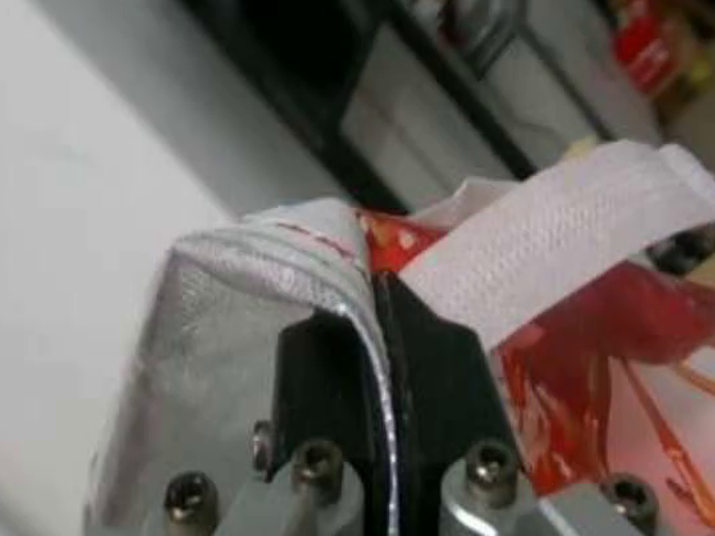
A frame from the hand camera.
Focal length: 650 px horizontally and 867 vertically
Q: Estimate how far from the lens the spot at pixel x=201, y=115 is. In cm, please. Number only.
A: 90.5
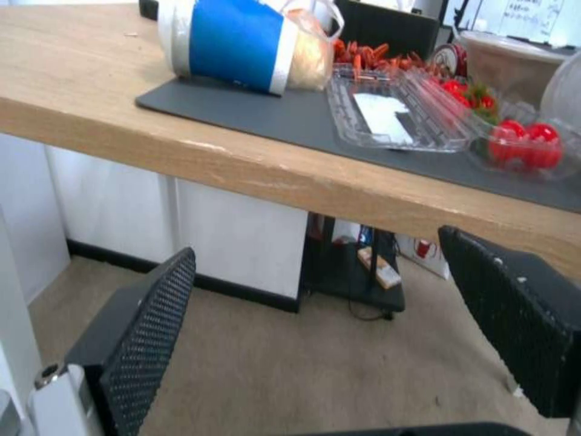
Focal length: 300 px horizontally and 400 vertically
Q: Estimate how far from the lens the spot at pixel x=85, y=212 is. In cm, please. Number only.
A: 106.7
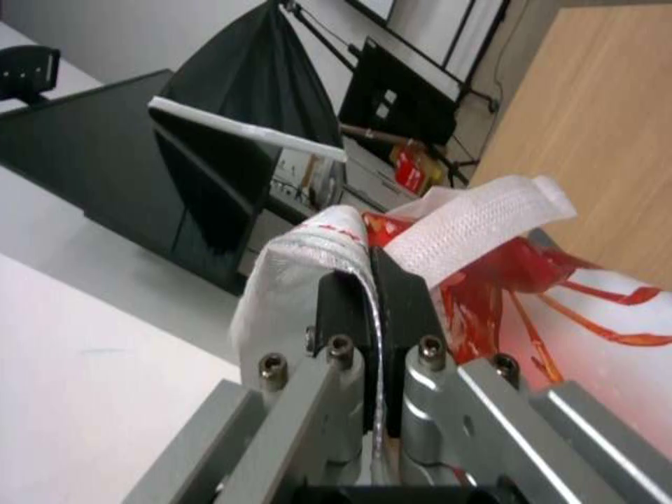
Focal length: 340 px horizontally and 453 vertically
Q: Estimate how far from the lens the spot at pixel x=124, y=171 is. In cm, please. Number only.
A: 82.7
